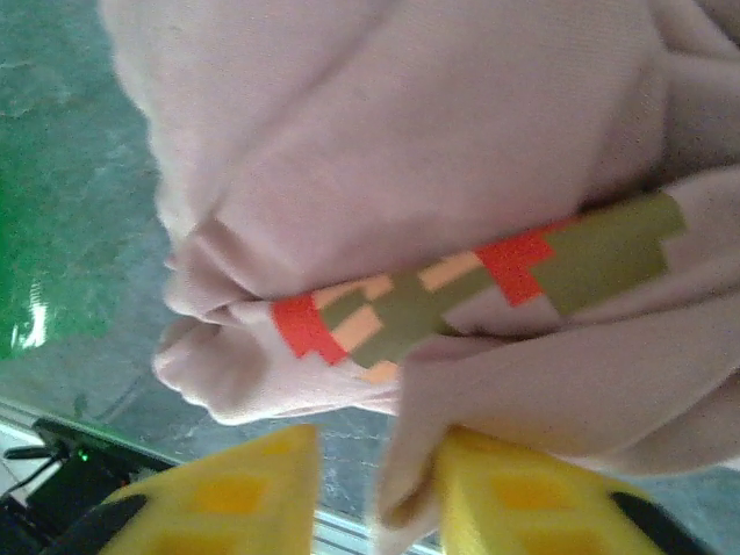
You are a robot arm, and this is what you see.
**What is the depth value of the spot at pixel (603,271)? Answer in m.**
about 0.094 meters

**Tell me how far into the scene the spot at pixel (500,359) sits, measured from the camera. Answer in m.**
about 0.091 meters

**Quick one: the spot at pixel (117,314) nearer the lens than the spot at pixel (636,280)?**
no

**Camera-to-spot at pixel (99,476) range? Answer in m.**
about 0.432 meters

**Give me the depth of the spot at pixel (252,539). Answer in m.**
about 0.055 meters

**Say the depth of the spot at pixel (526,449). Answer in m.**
about 0.078 meters

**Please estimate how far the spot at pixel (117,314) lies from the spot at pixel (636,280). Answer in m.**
about 0.314 meters

